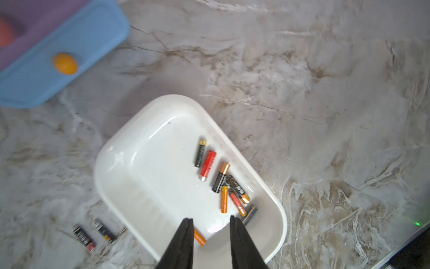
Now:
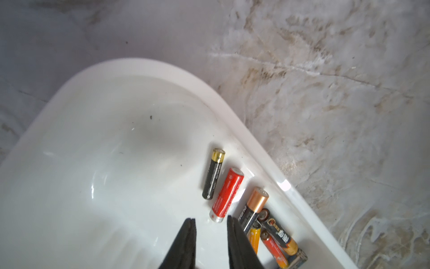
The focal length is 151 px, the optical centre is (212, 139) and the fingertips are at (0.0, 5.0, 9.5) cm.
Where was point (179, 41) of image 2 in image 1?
[185, 89]
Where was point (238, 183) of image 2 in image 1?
[213, 156]
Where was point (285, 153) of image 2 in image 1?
[238, 143]
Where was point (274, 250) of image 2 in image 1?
[236, 201]
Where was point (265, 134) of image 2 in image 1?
[227, 132]
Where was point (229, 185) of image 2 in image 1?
[209, 157]
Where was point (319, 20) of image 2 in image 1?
[246, 82]
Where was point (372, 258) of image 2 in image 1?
[299, 213]
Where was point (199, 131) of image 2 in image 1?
[193, 129]
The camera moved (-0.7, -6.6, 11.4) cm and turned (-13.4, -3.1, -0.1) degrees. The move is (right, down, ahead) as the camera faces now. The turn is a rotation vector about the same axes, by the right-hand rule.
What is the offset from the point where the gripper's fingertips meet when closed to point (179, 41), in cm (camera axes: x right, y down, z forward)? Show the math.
Match in image 1: (185, 89)
Lens distortion: small
With the camera's turn undone = (185, 89) rotated by (13.4, 3.1, 0.1) degrees = (191, 46)
Disparity in x = 191 - 179 = 12 px
Pixels from centre = 191 - 212 = -21 px
Depth = (focal length * move right - pixels from centre * move ahead) / disparity = (151 * (-0.7) - (-21) * 11.4) / 12 = (-105.7 - (-239.4)) / 12 = 133.7 / 12 = 11.1 cm
Right of the camera ~ -2.5 cm
Down from the camera ~ -6.8 cm
From the fingertips = (right, down, depth) - fingertips = (-2.5, -6.8, 11.1) - (0.0, 5.0, 9.5) = (-2.5, -11.8, 1.6) cm
Would the fingertips close on that exact spot? no
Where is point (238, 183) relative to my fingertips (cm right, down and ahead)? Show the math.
Match in image 1: (213, 156)
Lens distortion: small
With the camera's turn undone = (213, 156) rotated by (13.4, 3.1, 0.1) degrees = (221, 121)
Disparity in y = 121 - 183 = -62 px
Pixels from centre = 121 - 139 = -18 px
Depth = (focal length * move down - pixels from centre * move ahead) / disparity = (151 * (-6.6) - (-18) * 11.4) / (-62) = (-996.6 - (-205.2)) / (-62) = -791.4 / (-62) = 12.8 cm
Right of the camera ~ 2.2 cm
Down from the camera ~ 3.4 cm
From the fingertips = (right, down, depth) - fingertips = (2.2, 3.4, 12.8) - (0.0, 5.0, 9.5) = (2.2, -1.6, 3.3) cm
Would the fingertips close on that exact spot? no
